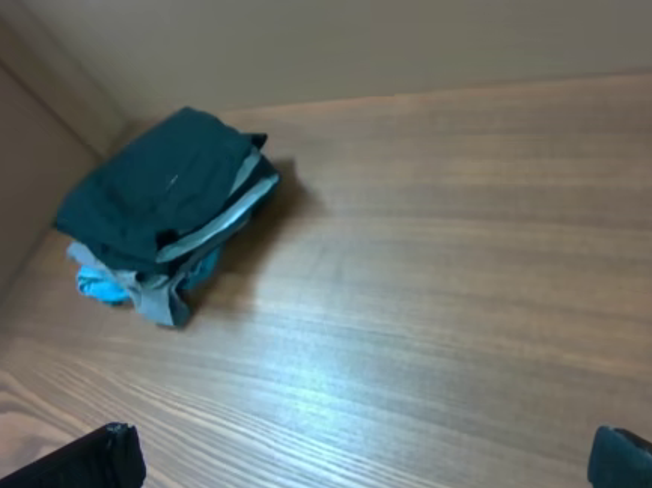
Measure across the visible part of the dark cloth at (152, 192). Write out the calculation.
Actual size ≈ 23.9 cm
Edges: (98, 257), (215, 119)
Apparent size = √((215 - 98)² + (257 - 119)²) = 181 px
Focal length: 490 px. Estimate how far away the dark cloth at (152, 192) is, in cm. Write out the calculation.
Distance = focal length · actual size / apparent size = 490 · 23.9 / 181 = 64.7 cm
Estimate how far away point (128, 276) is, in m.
0.604
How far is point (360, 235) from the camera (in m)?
0.603
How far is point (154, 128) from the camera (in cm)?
74.7
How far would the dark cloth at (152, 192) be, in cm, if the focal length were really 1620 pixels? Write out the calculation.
Distance = focal length · actual size / apparent size = 1620 · 23.9 / 181 = 213.9 cm
